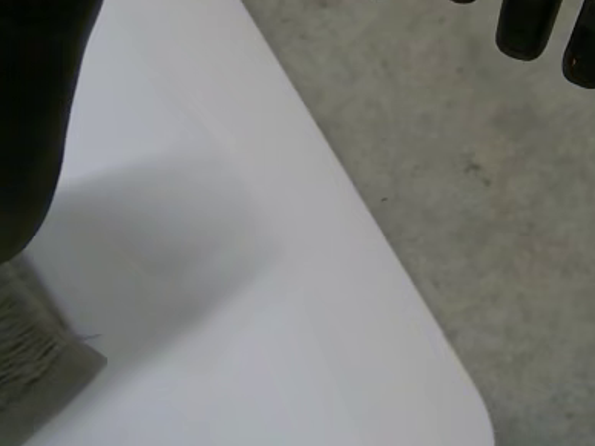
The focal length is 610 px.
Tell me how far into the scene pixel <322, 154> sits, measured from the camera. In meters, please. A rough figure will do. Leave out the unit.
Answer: 0.55
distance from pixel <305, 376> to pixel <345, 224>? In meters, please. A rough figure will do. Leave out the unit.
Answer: 0.18
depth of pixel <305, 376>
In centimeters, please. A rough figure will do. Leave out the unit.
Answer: 37
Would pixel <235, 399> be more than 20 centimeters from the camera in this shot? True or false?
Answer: True.
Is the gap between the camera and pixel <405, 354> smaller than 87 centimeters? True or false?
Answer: True.
